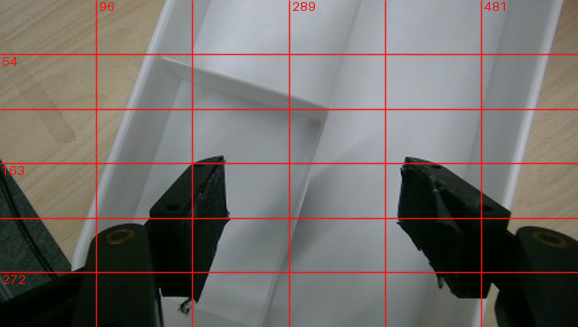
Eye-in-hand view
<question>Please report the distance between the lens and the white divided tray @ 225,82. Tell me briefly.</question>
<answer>I'd say 13.5 centimetres.</answer>
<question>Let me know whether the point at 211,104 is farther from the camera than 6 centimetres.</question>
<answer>yes</answer>
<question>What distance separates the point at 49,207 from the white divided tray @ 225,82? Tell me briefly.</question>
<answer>Just about 11.2 centimetres.</answer>
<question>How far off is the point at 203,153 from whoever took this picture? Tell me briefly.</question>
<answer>I'd estimate 15.2 centimetres.</answer>
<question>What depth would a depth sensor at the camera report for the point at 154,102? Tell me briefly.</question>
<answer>13.6 centimetres, roughly.</answer>
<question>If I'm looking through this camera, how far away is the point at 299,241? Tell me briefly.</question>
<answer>14.9 centimetres from the camera.</answer>
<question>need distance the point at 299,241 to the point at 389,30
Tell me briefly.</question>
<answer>It comes to 12.1 centimetres.</answer>
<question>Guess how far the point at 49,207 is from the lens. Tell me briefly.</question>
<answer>Approximately 15.0 centimetres.</answer>
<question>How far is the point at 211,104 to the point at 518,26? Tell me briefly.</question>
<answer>Looks like 16.0 centimetres.</answer>
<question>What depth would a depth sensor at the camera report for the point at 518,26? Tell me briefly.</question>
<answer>Somewhere near 14.8 centimetres.</answer>
